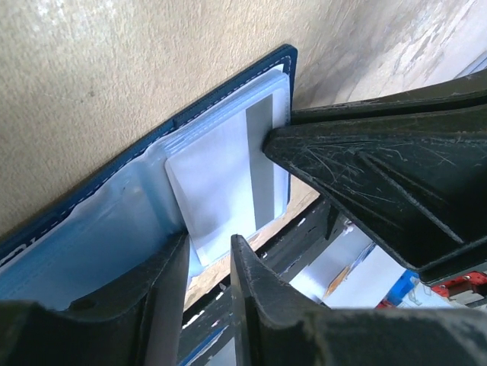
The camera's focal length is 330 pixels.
Where along the depth axis is the pale card at (x=223, y=186), counting from the camera? A rough figure will do. Approximately 14 cm.
If I'm looking through this camera, how far away is the point at (x=195, y=226)? A rough figure will do. Approximately 14 cm.
Are the camera and the point at (x=86, y=40) separated by more than 13 cm? No.
What's the distance from my viewpoint to the point at (x=296, y=335)? A rough figure will do. Approximately 4 cm.
How far back from the lens is the point at (x=302, y=156)? A rough figure will do. Approximately 13 cm.
Report the depth value at the point at (x=213, y=332). A rough figure will do. Approximately 26 cm.
